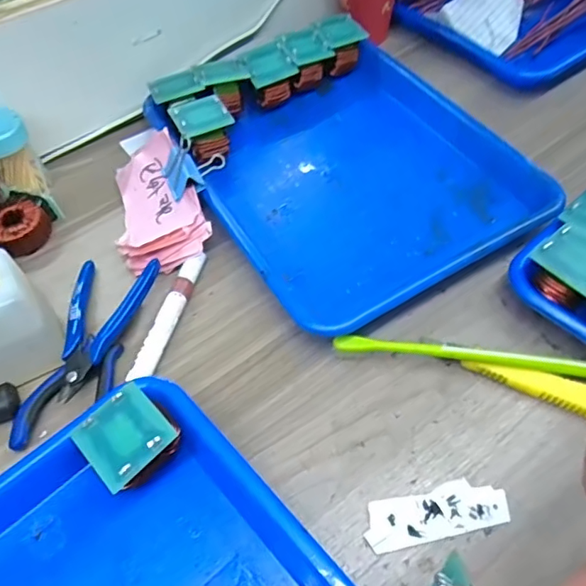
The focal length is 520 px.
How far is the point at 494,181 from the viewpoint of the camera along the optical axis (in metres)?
0.460

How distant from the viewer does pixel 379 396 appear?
35.0 centimetres

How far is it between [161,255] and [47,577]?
22.7 centimetres

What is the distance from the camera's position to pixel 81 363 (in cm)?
35.4

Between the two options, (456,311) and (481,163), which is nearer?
(456,311)

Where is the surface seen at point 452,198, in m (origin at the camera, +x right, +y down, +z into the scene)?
(0.140, -0.083, 0.455)

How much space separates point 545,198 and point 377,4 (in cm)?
30.9

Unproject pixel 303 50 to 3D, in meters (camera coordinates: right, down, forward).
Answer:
(0.010, -0.243, 0.524)

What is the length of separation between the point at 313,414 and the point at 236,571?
102 millimetres

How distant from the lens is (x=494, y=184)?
0.460m

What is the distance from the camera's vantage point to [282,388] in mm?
356

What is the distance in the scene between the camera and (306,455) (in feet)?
1.085

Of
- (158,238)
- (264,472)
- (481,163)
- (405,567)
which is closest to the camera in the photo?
(405,567)

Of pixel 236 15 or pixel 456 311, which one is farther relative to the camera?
pixel 236 15

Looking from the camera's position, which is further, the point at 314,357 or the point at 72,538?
the point at 314,357

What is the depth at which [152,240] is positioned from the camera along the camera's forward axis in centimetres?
40.8

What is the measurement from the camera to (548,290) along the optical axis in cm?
36.4

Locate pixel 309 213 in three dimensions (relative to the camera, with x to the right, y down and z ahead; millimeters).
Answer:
(15, -69, 454)

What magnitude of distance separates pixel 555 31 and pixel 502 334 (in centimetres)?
42.2

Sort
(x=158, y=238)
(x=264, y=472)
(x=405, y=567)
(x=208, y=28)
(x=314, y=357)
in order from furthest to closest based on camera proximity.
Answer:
(x=208, y=28) > (x=158, y=238) > (x=314, y=357) > (x=264, y=472) > (x=405, y=567)

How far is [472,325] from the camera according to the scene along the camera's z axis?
15.12 inches

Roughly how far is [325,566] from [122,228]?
31.8 centimetres

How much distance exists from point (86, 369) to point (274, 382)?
0.127 meters
